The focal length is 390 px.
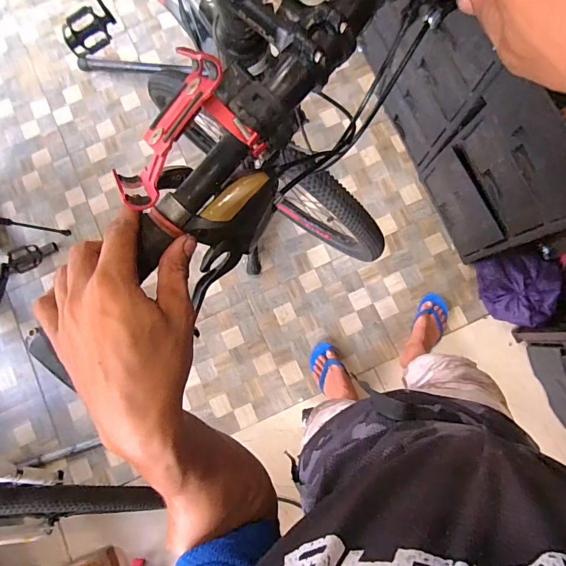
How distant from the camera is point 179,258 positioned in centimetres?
28.3

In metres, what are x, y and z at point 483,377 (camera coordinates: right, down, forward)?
(0.363, 0.171, 0.716)

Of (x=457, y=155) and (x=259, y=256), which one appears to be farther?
(x=259, y=256)

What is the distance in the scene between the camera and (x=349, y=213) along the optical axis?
72.1 cm

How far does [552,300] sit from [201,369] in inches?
45.37

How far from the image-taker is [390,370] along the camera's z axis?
1.331 m

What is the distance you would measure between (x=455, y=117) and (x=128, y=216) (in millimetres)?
1118

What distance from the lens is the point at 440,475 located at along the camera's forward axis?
31.6cm

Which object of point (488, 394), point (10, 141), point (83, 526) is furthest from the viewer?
point (10, 141)

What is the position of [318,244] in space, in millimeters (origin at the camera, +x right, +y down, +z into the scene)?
(127, -138, 1421)

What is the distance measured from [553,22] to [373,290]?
1241 millimetres

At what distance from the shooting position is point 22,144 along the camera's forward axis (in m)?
1.511

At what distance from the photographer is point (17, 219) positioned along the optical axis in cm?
148.7

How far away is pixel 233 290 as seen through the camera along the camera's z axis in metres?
1.402

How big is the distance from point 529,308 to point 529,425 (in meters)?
0.402

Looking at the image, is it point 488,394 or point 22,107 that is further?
point 22,107

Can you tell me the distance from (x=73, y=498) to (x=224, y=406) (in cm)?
48.9

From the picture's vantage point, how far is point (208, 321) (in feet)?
4.484

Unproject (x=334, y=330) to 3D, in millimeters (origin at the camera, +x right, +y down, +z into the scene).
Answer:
(182, 167, 1389)

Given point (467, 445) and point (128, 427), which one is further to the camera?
point (467, 445)

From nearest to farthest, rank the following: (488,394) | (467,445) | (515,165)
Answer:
1. (467,445)
2. (488,394)
3. (515,165)

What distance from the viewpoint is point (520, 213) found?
103.0 centimetres

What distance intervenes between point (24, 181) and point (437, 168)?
4.980 feet
